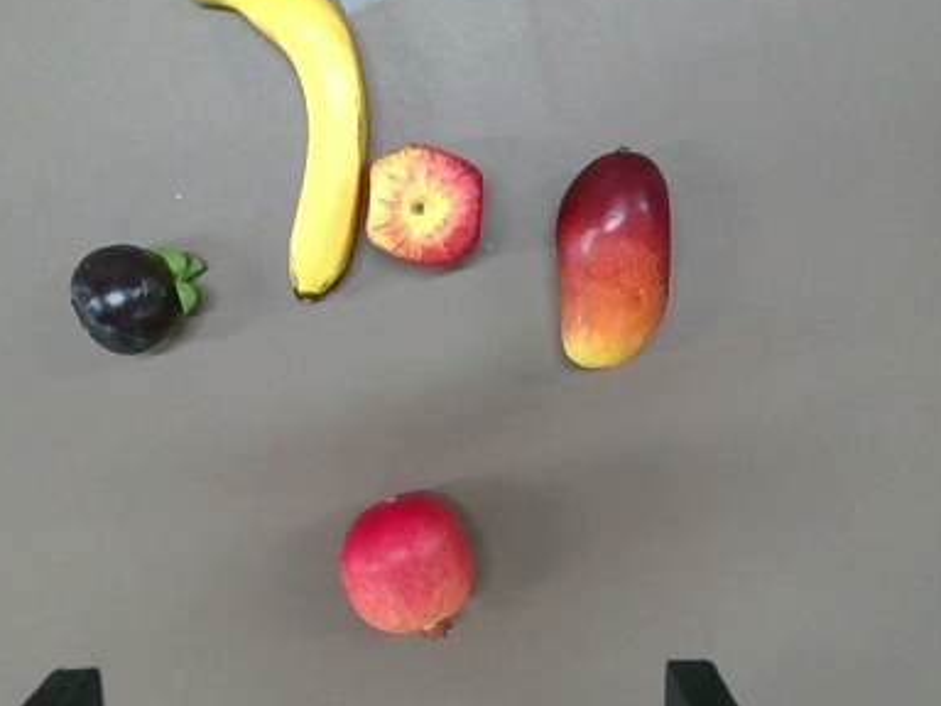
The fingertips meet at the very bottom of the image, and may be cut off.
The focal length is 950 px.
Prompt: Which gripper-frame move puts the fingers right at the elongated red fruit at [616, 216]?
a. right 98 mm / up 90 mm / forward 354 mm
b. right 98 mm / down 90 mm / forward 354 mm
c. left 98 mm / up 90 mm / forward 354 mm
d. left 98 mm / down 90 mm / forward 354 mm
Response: a.

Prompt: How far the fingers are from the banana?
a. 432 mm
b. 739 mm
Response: a.

